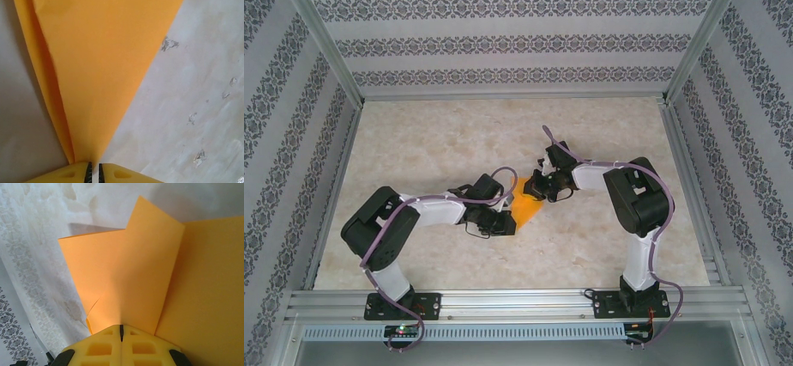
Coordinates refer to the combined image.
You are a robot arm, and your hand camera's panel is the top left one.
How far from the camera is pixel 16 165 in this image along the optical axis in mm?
72

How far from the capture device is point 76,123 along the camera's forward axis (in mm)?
82

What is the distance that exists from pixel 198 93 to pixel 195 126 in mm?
22

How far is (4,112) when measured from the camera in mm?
64

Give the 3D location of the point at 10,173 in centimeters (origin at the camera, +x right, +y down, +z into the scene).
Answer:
(-3.6, 2.6, 7.1)

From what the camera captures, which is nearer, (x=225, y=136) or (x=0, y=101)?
(x=0, y=101)

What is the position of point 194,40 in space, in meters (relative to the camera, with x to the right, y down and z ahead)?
(0.035, -0.025, 0.120)

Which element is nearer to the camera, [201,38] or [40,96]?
[40,96]

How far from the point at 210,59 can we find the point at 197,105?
0.03 metres

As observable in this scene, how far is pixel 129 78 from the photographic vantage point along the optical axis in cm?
9.5

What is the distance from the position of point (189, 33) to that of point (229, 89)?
0.07 meters

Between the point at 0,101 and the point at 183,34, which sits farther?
the point at 183,34

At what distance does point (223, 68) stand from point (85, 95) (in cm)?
10.4

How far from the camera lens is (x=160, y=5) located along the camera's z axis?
0.09 m

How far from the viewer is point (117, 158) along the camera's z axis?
10.7 centimetres

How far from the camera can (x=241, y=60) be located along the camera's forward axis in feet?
0.55

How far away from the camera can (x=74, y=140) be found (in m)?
0.08
